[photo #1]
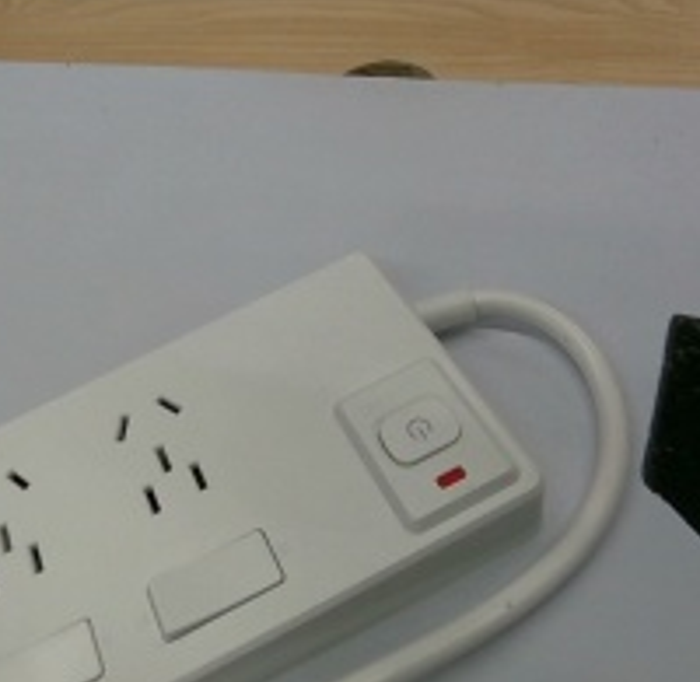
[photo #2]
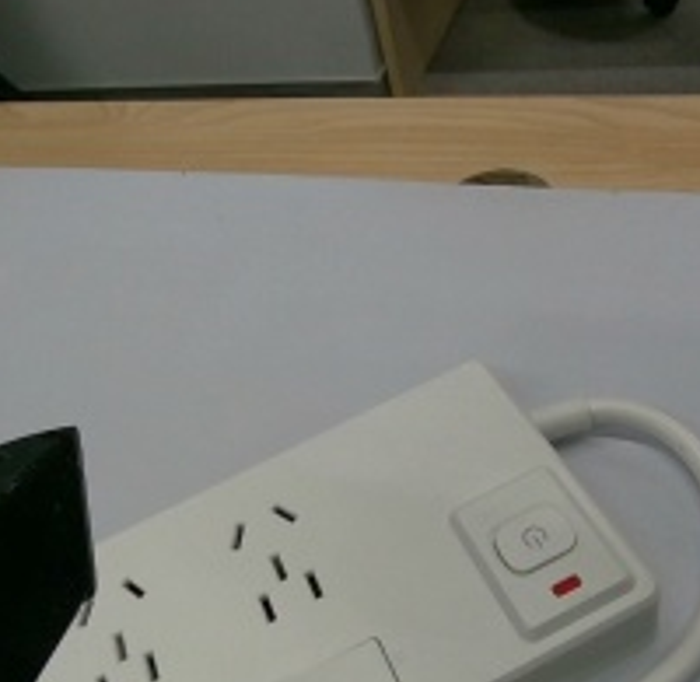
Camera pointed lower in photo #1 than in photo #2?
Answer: yes
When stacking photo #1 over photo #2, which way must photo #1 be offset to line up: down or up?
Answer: down
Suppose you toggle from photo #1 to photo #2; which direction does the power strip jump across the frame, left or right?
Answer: right
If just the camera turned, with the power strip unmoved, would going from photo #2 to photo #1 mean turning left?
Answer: no
